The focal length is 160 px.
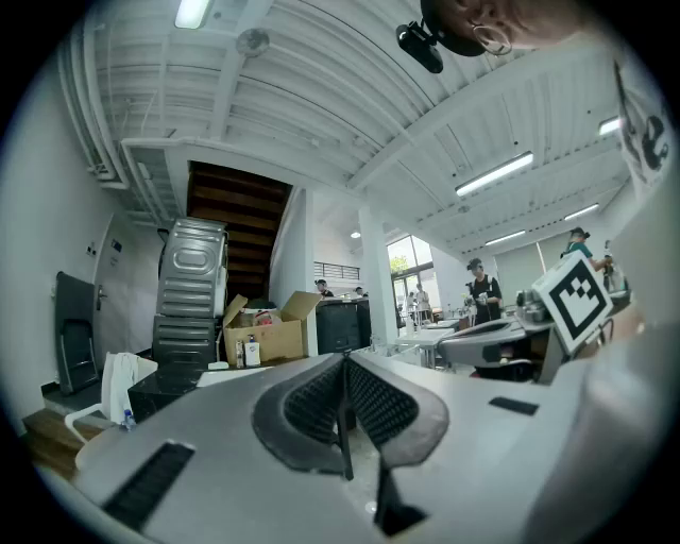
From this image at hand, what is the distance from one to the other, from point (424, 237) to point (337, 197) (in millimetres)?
2405

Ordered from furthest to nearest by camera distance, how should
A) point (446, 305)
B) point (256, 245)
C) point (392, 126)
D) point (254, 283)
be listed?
point (446, 305), point (254, 283), point (256, 245), point (392, 126)

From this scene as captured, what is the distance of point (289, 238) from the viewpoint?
7.027ft

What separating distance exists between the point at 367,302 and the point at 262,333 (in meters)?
1.471

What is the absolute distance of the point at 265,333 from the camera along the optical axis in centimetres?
101.6

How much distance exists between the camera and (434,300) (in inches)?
225.18

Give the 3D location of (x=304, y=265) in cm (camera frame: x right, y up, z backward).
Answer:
(-38.1, 7.0, -162.6)

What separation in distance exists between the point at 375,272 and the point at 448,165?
1812mm

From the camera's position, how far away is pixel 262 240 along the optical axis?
228.6cm

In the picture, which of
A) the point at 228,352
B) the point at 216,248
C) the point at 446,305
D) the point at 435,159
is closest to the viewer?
the point at 228,352

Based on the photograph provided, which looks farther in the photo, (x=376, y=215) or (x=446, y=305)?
(x=446, y=305)

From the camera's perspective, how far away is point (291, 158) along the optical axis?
1501mm

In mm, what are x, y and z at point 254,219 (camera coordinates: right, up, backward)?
(-1229, 745, -2050)

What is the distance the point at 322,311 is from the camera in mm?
1743

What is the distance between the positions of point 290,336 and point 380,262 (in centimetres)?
134.3

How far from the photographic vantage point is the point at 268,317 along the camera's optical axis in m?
1.155

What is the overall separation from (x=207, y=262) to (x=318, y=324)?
1.258 metres

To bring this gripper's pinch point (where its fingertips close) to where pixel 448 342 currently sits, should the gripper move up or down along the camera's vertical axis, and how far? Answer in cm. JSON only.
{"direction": "down", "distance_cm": 3.1}

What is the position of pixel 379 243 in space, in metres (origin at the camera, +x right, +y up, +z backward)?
(0.501, 0.366, -2.036)

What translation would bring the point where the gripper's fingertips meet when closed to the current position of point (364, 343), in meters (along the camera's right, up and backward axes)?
(0.292, -0.862, -1.814)

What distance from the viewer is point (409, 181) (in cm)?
209.8

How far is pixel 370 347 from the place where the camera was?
1471 millimetres

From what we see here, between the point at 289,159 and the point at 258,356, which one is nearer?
the point at 258,356

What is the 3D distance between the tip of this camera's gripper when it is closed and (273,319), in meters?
1.264

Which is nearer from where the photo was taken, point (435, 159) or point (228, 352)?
point (228, 352)

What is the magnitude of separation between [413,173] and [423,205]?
88.7 centimetres

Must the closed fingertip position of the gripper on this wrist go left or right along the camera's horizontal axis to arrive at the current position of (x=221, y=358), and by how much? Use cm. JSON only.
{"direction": "left", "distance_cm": 97.2}
